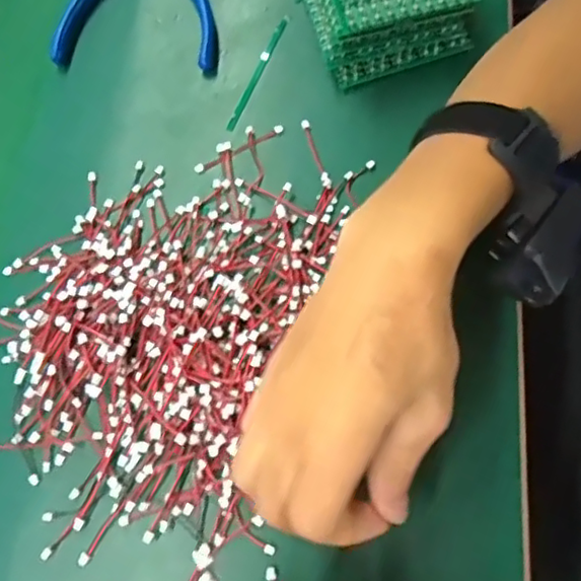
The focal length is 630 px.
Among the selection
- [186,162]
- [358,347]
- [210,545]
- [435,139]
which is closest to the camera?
[358,347]

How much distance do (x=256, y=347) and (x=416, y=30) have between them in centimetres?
21.4

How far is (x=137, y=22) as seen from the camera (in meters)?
0.417

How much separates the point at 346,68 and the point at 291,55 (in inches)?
1.57

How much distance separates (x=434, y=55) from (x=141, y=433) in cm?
28.1

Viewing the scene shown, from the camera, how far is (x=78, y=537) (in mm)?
324

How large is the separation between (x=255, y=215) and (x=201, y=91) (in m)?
0.093

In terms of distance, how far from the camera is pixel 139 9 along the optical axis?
16.54 inches

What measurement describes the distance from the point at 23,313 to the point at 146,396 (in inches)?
3.29

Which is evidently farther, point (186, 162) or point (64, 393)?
point (186, 162)

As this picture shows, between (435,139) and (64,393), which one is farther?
(64,393)

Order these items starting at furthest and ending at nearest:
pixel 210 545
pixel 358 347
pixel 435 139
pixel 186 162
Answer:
1. pixel 186 162
2. pixel 210 545
3. pixel 435 139
4. pixel 358 347

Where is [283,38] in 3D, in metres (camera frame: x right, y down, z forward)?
(-0.005, -0.165, 0.400)

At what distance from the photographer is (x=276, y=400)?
250 millimetres

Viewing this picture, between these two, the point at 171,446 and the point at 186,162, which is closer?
the point at 171,446

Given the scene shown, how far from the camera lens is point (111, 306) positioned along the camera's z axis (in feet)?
1.131

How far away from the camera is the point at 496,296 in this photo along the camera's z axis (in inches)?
12.14

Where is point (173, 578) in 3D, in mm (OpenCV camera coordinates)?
(-55, 136, 315)

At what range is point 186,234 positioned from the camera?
1.193 ft

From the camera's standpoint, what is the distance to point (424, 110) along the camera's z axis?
39.5 cm

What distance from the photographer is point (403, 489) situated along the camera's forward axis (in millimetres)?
268

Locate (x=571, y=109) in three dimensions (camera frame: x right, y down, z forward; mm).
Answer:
(162, -105, 343)

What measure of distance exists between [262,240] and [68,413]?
135 millimetres
